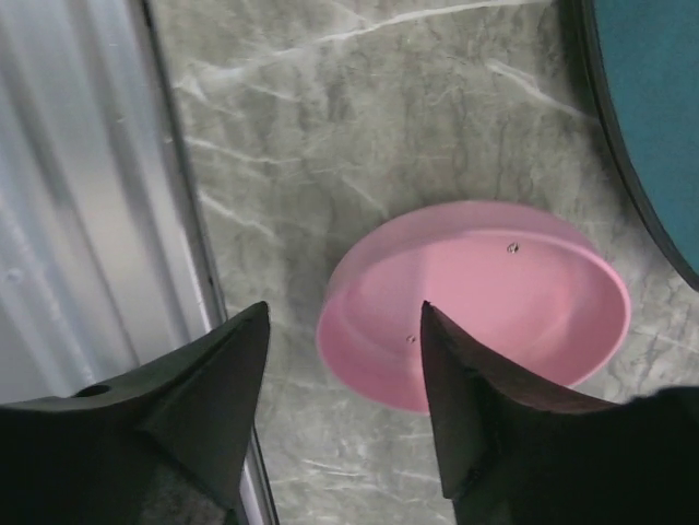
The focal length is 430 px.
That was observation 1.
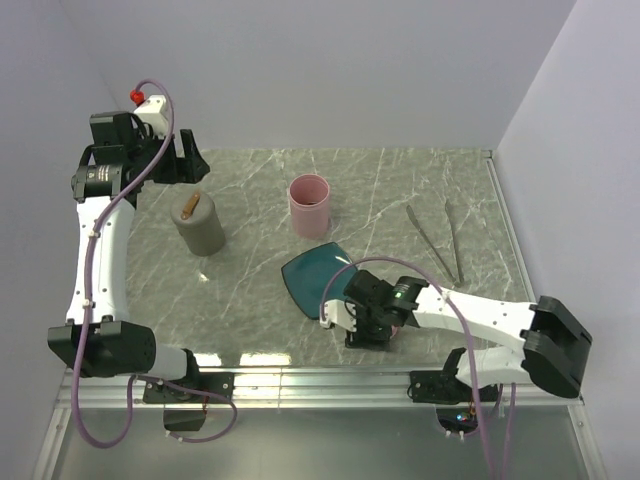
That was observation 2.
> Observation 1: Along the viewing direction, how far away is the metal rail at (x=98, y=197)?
Approx. 16.2 cm
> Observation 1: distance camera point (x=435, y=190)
Approx. 16.1 cm
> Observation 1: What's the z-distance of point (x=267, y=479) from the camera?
Approx. 26.4 cm
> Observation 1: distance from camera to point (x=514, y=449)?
Approx. 5.7 cm
